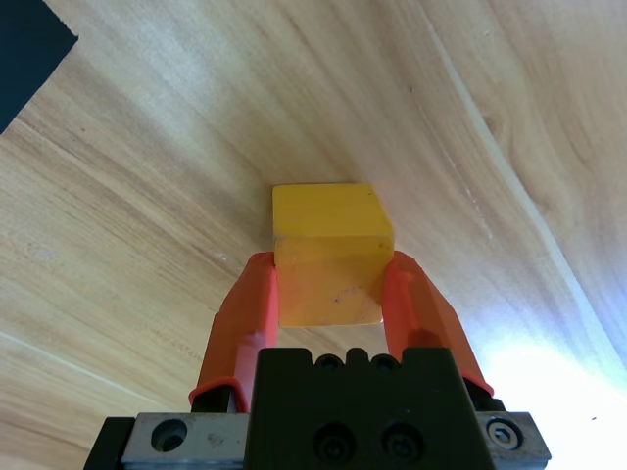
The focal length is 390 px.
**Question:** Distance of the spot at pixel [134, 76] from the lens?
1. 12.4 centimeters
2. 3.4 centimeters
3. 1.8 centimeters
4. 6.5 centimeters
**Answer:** 1

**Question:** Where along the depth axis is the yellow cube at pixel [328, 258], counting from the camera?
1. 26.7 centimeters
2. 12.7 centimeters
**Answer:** 2

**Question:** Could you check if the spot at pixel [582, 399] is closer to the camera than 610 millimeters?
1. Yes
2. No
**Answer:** 1

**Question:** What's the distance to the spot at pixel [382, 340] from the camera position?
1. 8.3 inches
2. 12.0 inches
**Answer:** 1

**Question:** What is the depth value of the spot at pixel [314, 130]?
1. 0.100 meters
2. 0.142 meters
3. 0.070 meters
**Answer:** 2

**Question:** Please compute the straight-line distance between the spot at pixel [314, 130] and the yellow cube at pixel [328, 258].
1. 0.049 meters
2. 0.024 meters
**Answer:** 1

